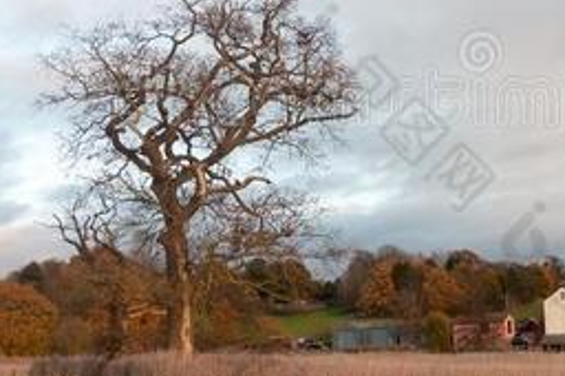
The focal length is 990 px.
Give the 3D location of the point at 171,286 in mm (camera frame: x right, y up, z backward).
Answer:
(-2890, -2554, -27039)

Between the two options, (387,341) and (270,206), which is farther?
(387,341)

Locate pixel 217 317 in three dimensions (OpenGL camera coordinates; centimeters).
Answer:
(-188, -380, -3044)

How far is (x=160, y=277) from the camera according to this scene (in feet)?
90.9

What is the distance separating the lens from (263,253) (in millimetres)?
25758

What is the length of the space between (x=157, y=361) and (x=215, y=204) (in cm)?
410

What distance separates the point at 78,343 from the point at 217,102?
35.1 meters

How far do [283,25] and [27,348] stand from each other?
61.2 m

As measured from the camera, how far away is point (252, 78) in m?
25.6

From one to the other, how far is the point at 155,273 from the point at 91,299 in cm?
714

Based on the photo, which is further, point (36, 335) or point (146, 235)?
point (36, 335)

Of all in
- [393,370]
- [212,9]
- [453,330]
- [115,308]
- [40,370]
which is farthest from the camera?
[453,330]

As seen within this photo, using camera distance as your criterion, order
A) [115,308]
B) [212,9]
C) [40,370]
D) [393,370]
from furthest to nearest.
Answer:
[40,370] > [115,308] > [212,9] > [393,370]

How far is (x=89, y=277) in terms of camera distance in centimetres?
2765

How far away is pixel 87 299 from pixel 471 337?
141 ft

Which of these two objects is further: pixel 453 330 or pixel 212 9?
pixel 453 330

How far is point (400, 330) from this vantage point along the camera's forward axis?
3132 inches

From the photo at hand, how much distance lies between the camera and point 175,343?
2694cm

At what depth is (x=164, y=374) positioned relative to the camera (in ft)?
73.8

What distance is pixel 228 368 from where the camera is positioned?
20.4 m

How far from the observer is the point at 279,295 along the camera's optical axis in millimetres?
26997

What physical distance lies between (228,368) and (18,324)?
63.7 m

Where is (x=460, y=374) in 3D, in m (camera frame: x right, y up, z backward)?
(2.73, -2.84, -15.32)
